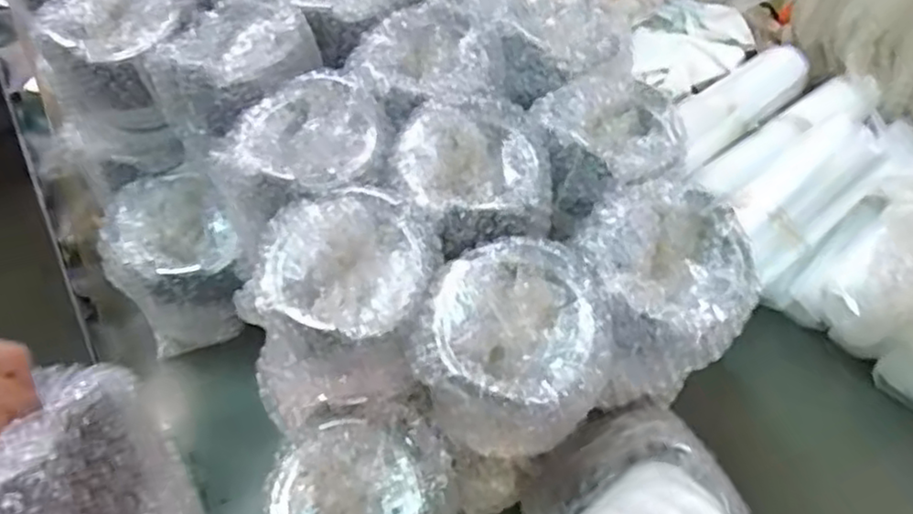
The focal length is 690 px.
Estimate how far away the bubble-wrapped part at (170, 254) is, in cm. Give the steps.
Endpoints: (171, 173), (171, 357)
Real size ~ 15.7 cm
Apparent size = 357 - 173 = 184 px
Distance = focal length * real size / apparent size = 690 * 15.7 / 184 = 58.9 cm
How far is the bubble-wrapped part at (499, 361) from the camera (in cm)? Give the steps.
Endpoints: (510, 237), (510, 458)
Real size ~ 14.2 cm
Apparent size = 458 - 237 = 221 px
Distance = focal length * real size / apparent size = 690 * 14.2 / 221 = 44.3 cm
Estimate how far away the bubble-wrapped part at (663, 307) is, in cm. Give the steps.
Endpoints: (663, 178), (663, 402)
Real size ~ 15.3 cm
Apparent size = 402 - 178 = 224 px
Distance = focal length * real size / apparent size = 690 * 15.3 / 224 = 47.1 cm
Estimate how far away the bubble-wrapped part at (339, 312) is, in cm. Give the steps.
Endpoints: (339, 192), (339, 410)
Real size ~ 14.5 cm
Apparent size = 410 - 192 = 218 px
Distance = focal length * real size / apparent size = 690 * 14.5 / 218 = 45.9 cm
